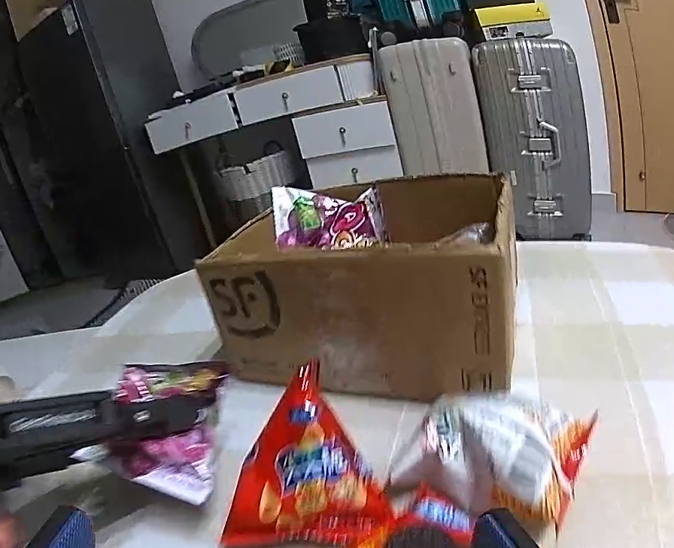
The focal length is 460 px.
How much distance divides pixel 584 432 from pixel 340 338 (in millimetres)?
167

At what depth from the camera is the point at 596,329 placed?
0.34 metres

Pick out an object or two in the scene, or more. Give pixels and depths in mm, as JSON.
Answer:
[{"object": "dark fridge", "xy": [89, 141], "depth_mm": 2015}, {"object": "box", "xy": [368, 307], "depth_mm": 287}, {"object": "purple bag", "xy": [330, 220], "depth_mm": 359}, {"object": "red triangular chip bag", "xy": [308, 473], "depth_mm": 205}]

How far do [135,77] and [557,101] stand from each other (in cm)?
185.5

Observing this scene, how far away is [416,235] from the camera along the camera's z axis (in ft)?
1.39

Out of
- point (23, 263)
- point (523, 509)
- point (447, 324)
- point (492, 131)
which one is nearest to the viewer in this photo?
point (523, 509)

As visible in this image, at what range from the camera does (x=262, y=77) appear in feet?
5.74

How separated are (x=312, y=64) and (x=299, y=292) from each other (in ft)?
5.21

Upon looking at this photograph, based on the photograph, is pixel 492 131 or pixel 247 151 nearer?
pixel 492 131

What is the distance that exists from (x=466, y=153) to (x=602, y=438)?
152.9cm

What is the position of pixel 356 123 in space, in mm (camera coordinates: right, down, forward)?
(85, -580, 1711)

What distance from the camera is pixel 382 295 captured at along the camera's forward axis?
28.0 centimetres

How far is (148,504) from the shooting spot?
253 millimetres

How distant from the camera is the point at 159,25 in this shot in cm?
215.5

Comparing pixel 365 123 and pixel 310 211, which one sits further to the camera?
pixel 365 123

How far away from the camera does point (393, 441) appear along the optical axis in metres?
0.28

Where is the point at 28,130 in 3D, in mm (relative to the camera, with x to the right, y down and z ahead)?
(-1687, -938, 2143)

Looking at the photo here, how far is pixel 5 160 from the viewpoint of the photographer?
2.28 meters
